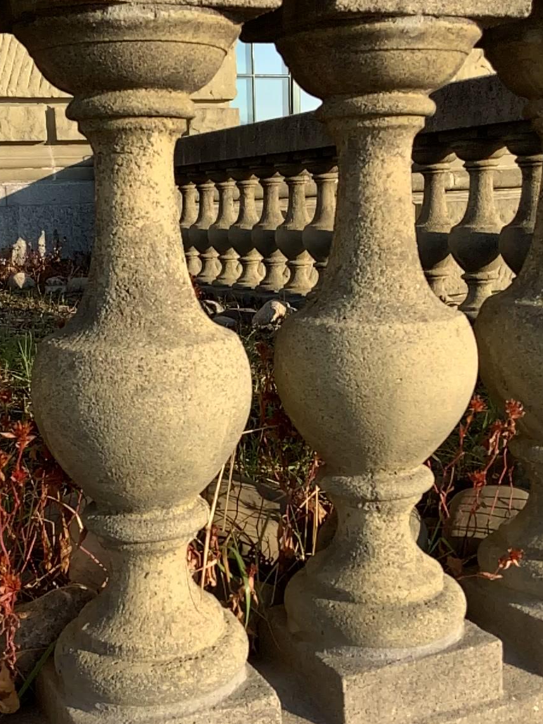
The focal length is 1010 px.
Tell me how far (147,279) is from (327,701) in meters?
0.48

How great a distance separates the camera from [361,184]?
0.98 m

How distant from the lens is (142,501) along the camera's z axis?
2.93 ft

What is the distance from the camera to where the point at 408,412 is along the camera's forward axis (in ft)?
3.19

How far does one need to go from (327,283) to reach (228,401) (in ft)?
0.62

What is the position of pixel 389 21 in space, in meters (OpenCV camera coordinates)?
(0.10, -0.30, 0.90)

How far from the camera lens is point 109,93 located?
2.72ft

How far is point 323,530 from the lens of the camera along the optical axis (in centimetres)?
109

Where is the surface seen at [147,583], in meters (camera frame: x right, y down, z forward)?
(-0.12, 0.20, 0.93)

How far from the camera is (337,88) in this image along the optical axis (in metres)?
0.95

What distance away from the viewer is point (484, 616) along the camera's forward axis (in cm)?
116

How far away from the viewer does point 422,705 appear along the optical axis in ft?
3.33

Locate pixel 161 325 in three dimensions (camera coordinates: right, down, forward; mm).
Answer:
(-95, -31, 864)

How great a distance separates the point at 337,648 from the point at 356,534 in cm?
11

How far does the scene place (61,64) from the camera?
0.81 meters
